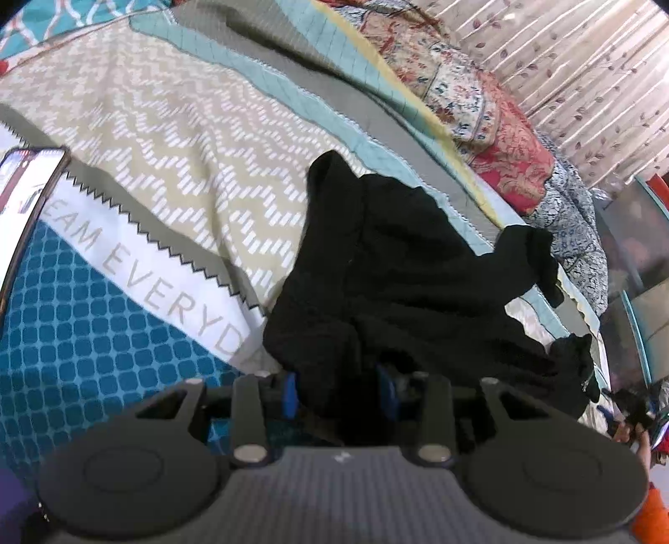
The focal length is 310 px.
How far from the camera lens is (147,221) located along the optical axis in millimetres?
179

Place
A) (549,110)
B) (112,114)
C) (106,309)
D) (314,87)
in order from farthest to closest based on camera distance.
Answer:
(549,110), (314,87), (112,114), (106,309)

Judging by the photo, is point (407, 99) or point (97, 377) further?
point (407, 99)

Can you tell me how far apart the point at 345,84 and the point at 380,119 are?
10.0 cm

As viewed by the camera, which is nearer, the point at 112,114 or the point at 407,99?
the point at 112,114

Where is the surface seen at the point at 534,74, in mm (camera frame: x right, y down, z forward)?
(781, -874, 864)

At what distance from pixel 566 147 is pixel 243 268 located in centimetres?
150.4

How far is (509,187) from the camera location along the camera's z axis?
631 millimetres

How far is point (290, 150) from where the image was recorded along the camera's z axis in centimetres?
30.7

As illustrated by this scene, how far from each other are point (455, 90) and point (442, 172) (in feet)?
0.669

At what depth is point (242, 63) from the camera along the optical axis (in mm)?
363

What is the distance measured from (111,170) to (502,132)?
70.3cm

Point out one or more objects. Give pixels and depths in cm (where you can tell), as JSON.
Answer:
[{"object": "patterned bedspread", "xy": [167, 147], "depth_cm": 21.3}, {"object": "leaf-print curtain", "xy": [586, 63]}, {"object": "black pants", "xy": [397, 260]}, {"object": "phone", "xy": [25, 188]}]

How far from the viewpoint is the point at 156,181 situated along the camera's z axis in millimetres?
194

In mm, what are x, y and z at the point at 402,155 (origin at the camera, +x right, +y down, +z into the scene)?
(97, -217, 470)

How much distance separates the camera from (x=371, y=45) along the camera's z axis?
484 millimetres

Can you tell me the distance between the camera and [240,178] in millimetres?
243

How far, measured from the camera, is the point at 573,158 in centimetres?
106.0
